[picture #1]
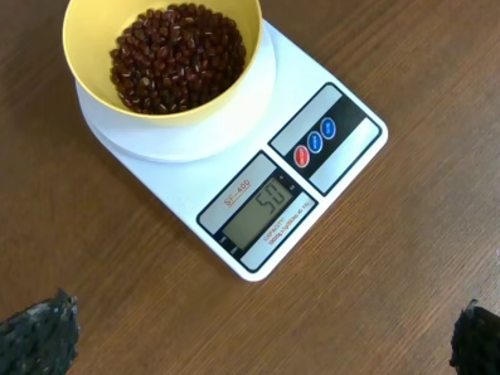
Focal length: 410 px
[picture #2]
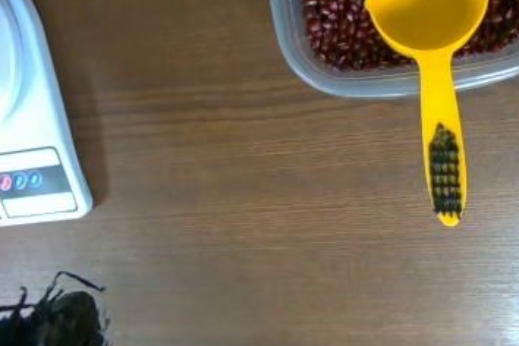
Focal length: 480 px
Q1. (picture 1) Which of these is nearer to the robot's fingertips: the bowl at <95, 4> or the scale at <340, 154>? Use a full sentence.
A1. Considering the bowl at <95, 4> and the scale at <340, 154>, the one nearest the gripper tips turns out to be the scale.

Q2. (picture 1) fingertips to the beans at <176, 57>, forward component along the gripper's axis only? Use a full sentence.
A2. Counting only the direction the gripper points, the beans at <176, 57> are ahead of the jaw tips by 0.212 m.

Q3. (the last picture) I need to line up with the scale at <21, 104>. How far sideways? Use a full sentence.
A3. The lateral move that lines the hand up with the scale at <21, 104> is 0.237 m to the left.

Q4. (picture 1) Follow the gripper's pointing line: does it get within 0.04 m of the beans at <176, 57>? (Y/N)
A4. N

